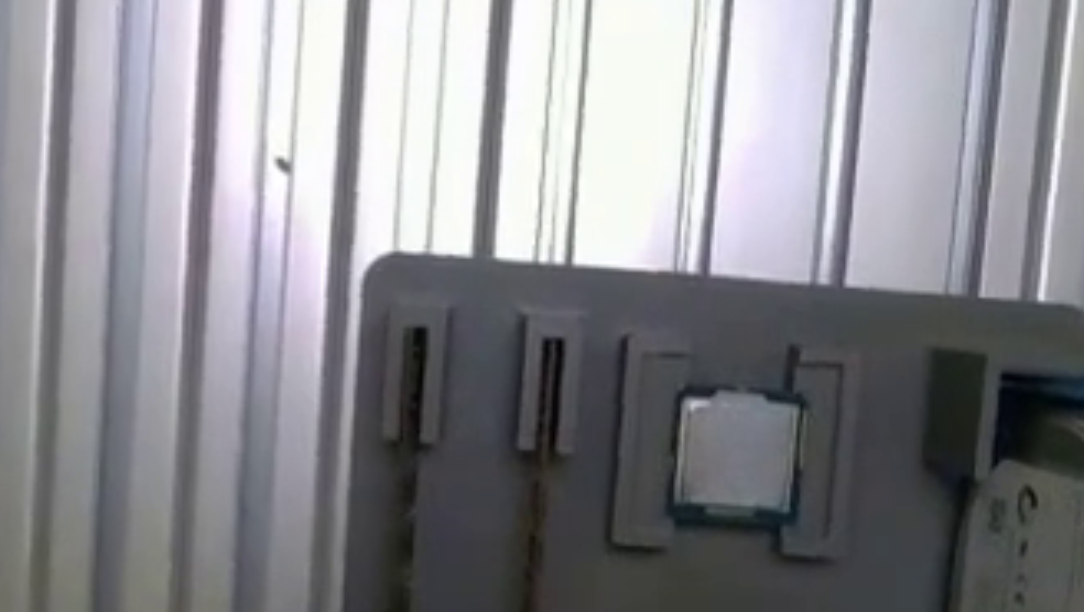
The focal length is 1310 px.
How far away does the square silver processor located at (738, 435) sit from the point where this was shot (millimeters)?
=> Roughly 354 millimeters.
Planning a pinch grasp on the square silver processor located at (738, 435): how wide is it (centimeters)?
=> I'd estimate 3.4 centimeters.
